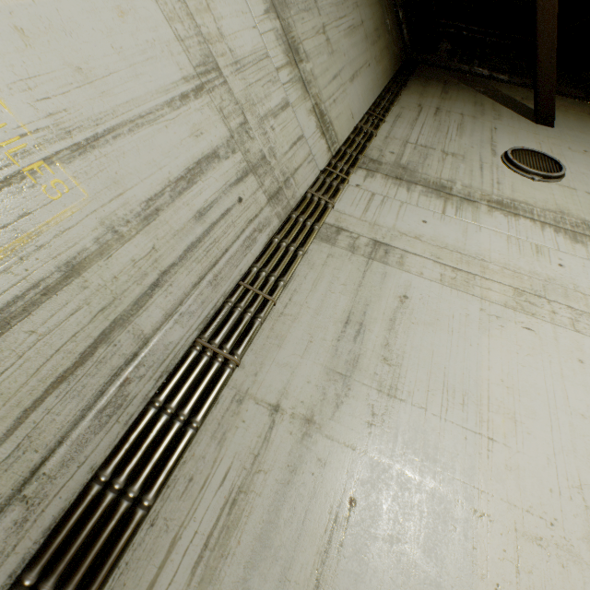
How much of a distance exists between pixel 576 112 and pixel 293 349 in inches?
311

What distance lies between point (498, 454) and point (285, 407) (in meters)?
1.32

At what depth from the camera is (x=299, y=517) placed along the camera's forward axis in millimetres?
1508

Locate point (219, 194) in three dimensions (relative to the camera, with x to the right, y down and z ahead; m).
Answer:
(-0.58, -0.77, 2.27)

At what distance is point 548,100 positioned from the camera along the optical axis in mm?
5020

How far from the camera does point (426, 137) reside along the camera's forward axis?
4.50 metres

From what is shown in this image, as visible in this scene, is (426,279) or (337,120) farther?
(337,120)

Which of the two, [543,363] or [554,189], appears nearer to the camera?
[543,363]

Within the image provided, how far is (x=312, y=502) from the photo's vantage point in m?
1.55

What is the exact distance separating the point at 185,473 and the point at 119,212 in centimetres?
149

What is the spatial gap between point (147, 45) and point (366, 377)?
101 inches

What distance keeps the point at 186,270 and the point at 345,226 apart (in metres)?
1.68

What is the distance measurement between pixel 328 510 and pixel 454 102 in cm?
689

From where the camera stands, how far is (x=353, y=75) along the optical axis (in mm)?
4492

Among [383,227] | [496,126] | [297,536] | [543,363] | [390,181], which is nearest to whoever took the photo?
[297,536]

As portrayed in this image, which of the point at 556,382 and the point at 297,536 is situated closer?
the point at 297,536

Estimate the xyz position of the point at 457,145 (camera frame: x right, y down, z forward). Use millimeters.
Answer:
(2450, -2255, 4441)

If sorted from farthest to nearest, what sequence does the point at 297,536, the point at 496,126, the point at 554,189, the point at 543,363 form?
the point at 496,126, the point at 554,189, the point at 543,363, the point at 297,536

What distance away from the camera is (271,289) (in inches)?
94.8

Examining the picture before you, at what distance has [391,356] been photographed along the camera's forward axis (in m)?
2.13

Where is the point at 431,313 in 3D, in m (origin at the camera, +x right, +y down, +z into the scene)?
(1.12, 0.15, 2.40)

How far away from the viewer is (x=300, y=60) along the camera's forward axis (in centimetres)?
331

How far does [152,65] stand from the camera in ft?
6.19
